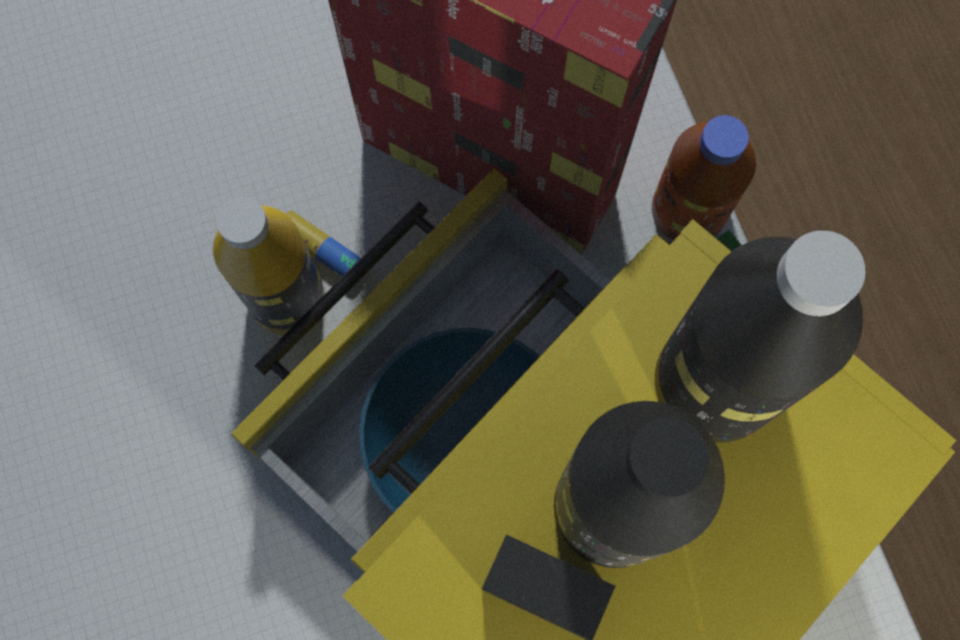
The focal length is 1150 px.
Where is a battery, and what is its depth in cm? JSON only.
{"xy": [324, 246], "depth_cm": 86.8}
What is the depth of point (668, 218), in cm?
86.1
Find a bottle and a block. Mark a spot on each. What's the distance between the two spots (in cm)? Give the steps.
Bottle: pixel (764, 332), depth: about 46.5 cm
Block: pixel (548, 588), depth: about 56.9 cm
Difference in the image plane: about 15.1 cm
Depth difference = 56.9 - 46.5 = 10.4 cm
Total distance = sqrt(difference in the image plane^2 + depth difference^2) = sqrt(15.1^2 + 10.4^2) = 18.3 cm
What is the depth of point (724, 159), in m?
0.765
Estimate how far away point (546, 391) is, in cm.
63.1
